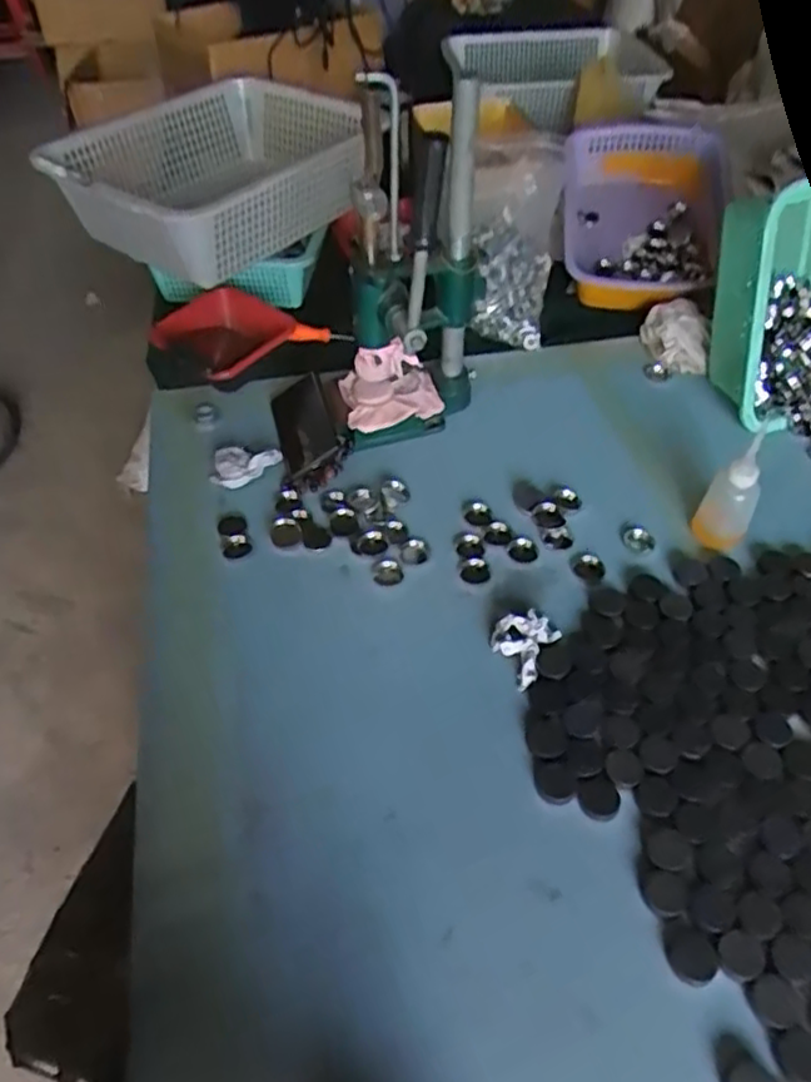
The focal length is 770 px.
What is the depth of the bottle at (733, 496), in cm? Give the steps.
Endpoints: (765, 425), (704, 548)
Actual size ~ 14.5 cm
Size in pixels = sqrt((765 - 704)**2 + (548 - 425)**2) = 137 px
Depth = focal length * actual size / size in pixels = 770 * 14.5 / 137 = 81.5 cm
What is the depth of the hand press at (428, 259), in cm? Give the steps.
Endpoints: (391, 110), (391, 443)
Actual size ~ 36.8 cm
Size in pixels = 443 - 110 = 333 px
Depth = focal length * actual size / size in pixels = 770 * 36.8 / 333 = 85.1 cm
